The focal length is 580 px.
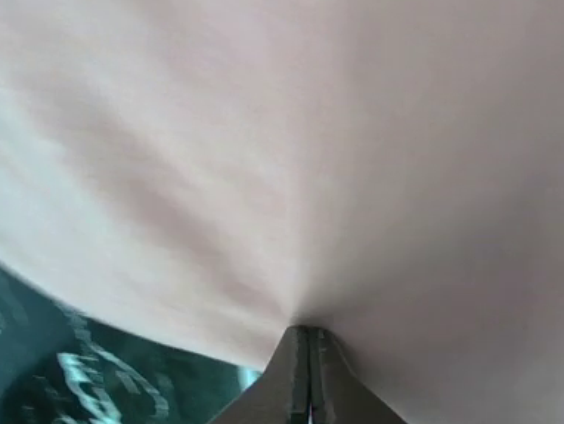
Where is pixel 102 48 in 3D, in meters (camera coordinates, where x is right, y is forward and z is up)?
(-0.041, 0.140, 0.038)

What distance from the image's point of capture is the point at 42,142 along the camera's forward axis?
163 millimetres

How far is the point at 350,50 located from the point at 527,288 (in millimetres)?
58

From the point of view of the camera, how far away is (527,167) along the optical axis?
0.333ft

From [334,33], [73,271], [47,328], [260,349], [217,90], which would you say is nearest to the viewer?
[334,33]

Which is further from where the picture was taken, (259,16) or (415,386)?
(415,386)

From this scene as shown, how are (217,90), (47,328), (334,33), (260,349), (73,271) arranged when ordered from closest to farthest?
1. (334,33)
2. (217,90)
3. (260,349)
4. (73,271)
5. (47,328)

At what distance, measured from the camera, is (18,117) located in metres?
0.163

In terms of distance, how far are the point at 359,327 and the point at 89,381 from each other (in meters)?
0.160

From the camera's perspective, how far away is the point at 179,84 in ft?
0.438

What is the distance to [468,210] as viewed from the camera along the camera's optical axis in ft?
0.364

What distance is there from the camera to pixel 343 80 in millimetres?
112

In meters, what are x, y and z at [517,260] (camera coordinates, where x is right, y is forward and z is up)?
(0.046, 0.110, -0.009)

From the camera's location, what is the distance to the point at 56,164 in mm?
163

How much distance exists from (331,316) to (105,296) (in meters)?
0.083

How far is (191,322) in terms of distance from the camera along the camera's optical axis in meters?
0.170

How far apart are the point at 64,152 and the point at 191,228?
0.041 meters

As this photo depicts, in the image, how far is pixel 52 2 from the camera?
142 mm

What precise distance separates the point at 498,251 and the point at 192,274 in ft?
0.270

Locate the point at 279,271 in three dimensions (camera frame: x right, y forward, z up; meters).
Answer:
(0.000, 0.143, -0.015)

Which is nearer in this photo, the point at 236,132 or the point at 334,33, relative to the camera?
the point at 334,33

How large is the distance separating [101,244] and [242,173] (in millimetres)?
61
